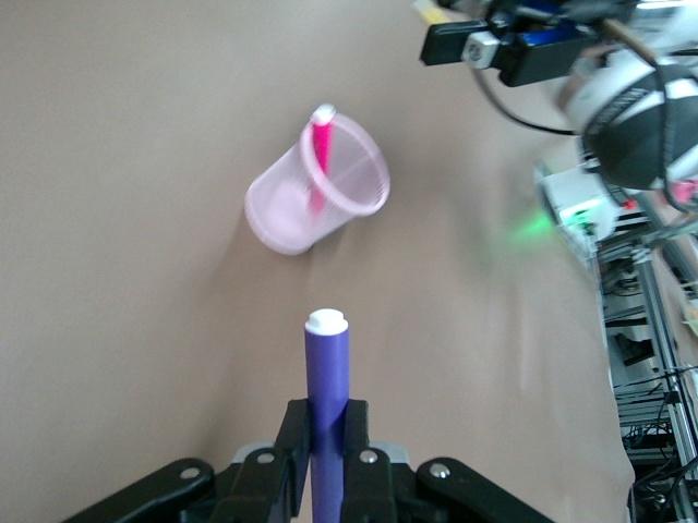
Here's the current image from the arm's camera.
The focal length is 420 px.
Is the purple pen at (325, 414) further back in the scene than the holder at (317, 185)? no
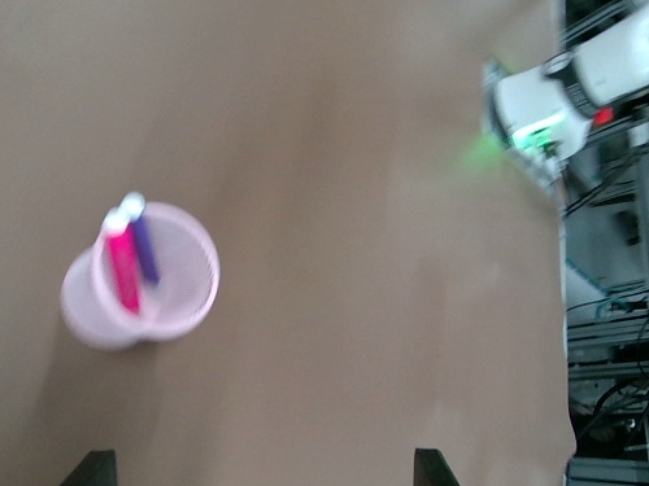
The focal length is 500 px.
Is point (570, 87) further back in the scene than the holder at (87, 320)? yes
